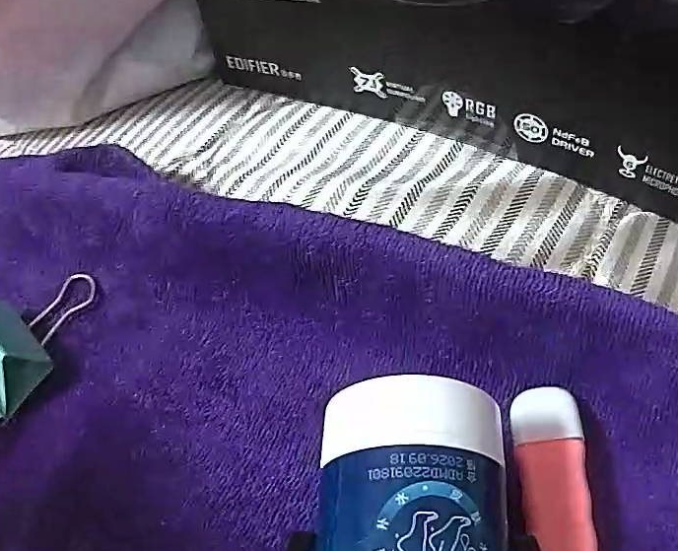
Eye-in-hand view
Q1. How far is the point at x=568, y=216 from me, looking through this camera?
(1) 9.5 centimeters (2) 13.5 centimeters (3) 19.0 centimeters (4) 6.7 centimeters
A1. (3)

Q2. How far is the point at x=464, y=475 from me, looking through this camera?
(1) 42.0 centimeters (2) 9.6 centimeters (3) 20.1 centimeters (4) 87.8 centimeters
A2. (2)

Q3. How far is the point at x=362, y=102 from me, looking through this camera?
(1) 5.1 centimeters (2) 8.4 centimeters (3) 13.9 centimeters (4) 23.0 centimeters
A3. (4)

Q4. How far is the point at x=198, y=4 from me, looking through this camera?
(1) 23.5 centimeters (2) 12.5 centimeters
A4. (1)

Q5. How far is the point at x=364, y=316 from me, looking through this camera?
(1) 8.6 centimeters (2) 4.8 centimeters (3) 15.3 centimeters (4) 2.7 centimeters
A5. (3)

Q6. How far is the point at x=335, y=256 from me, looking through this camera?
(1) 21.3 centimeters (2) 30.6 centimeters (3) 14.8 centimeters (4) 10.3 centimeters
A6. (3)

